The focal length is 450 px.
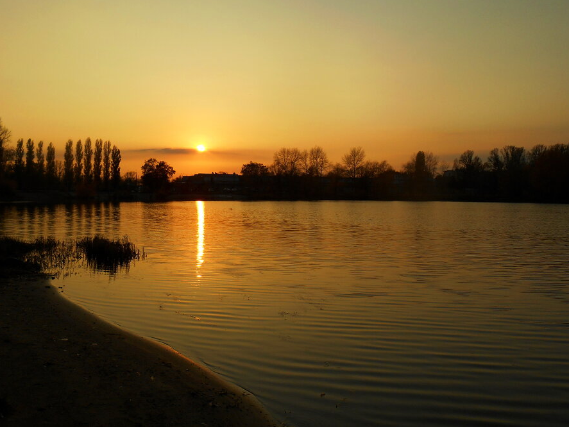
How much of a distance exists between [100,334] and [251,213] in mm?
49479

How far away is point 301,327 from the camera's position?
897 cm

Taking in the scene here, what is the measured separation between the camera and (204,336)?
27.6 ft

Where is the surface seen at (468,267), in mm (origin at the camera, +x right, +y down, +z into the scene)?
(6844, 1996, 17013)

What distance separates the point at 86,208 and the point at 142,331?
6092 centimetres

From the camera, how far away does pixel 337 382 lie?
6.39 m

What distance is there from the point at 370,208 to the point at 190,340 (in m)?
69.3

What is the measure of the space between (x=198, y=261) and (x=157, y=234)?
11.8 meters

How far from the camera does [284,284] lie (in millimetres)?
13373

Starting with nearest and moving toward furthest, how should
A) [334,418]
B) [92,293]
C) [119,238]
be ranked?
[334,418]
[92,293]
[119,238]

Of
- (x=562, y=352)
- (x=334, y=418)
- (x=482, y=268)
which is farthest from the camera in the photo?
(x=482, y=268)

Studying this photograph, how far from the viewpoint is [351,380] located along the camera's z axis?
6.45m

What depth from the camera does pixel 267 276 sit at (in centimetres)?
1479

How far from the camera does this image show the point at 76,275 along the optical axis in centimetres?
1469

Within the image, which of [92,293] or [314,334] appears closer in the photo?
[314,334]

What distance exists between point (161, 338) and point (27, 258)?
11.6 metres

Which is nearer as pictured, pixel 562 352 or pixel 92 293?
pixel 562 352

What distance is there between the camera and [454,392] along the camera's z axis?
6.14 meters

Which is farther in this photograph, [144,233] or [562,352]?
[144,233]

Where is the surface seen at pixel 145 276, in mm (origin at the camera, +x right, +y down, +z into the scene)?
(-4527, 2067, 14506)

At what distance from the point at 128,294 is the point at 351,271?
25.0 ft

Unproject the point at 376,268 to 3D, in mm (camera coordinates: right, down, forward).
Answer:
(3318, 2014, 16435)

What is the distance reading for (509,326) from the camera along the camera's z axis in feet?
30.5
